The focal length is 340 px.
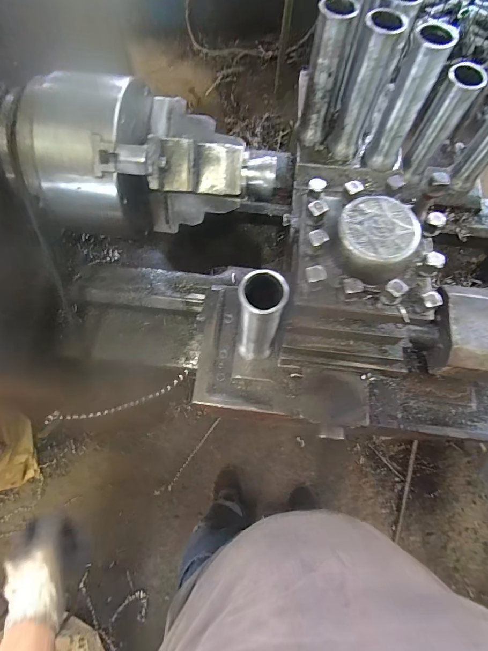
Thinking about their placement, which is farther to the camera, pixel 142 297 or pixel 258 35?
pixel 258 35

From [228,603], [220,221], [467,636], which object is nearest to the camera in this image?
[467,636]

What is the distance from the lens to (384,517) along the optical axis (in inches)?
48.44

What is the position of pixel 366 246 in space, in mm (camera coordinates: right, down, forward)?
(124, -80, 346)

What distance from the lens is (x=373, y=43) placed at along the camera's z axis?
0.44 meters

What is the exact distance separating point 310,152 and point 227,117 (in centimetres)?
142.4

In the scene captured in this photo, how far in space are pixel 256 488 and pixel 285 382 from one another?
897mm

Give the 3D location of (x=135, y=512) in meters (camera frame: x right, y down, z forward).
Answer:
(-0.394, 0.683, 1.244)

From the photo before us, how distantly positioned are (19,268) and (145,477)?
3.274ft

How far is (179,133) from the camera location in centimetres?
47.1

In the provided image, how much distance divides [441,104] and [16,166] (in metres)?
0.60

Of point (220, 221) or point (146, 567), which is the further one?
point (146, 567)

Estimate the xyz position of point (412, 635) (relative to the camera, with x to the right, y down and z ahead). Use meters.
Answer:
(0.113, 0.208, 0.228)

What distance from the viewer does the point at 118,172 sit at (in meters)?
0.41

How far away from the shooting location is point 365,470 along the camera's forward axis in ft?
4.21

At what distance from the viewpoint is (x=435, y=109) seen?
1.703 ft

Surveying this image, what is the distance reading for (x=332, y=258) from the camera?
380 mm

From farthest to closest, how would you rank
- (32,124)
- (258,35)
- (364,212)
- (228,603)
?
(258,35), (32,124), (364,212), (228,603)

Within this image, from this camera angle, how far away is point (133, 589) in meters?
1.14

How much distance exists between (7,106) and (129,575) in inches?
52.95

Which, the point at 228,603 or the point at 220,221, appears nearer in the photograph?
the point at 228,603

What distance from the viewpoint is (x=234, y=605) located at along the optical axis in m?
0.28

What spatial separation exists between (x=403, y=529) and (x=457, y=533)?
7.69 inches
